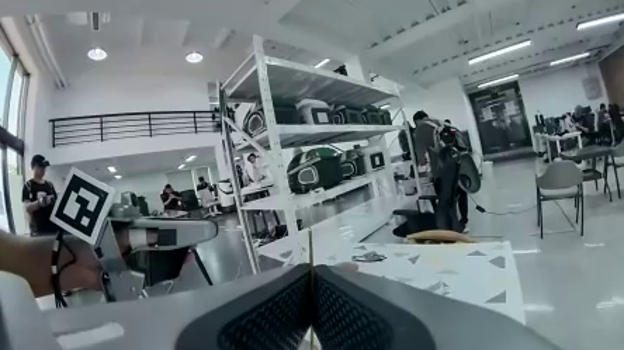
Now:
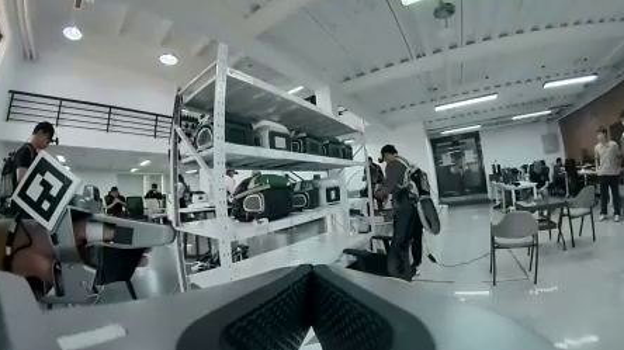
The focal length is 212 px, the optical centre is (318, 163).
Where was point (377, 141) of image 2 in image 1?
[413, 103]
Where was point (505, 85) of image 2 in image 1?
[537, 29]
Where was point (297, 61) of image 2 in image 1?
[322, 36]
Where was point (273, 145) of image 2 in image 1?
[317, 121]
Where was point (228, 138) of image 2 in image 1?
[278, 120]
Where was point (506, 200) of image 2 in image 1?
[552, 151]
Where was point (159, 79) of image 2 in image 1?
[188, 78]
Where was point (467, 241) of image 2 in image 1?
[514, 194]
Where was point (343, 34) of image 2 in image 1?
[363, 1]
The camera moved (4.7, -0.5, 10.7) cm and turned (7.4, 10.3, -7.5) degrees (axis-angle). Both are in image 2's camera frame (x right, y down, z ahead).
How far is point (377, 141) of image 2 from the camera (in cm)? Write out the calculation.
Match in image 1: (413, 103)
Lens distortion: small
Corrected for the turn = (413, 103) rotated by (-7.4, -10.3, 7.5) degrees = (373, 144)
Parallax in x = 373 - 377 = -4 px, too small to triangulate
Depth by eye: about 527.7 cm
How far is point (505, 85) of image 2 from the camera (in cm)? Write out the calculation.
Match in image 1: (537, 29)
Lens distortion: too large to triangulate
Depth by eye: about 331.7 cm
